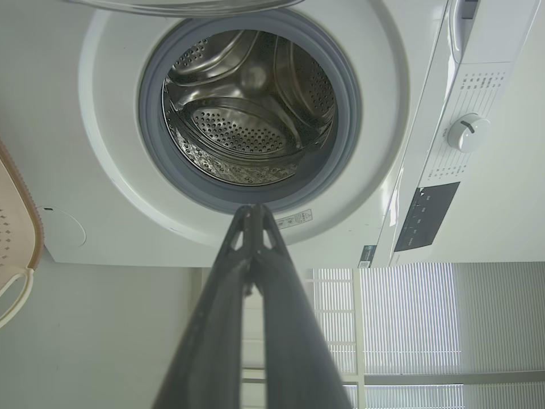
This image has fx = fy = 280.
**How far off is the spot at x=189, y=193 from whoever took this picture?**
roughly 51.4 centimeters

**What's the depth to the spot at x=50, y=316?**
roughly 63.2 centimeters

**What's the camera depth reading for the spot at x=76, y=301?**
roughly 72.0 centimeters

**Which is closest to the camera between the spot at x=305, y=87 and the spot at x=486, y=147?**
the spot at x=486, y=147

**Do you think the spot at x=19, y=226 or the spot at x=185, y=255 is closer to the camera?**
the spot at x=19, y=226

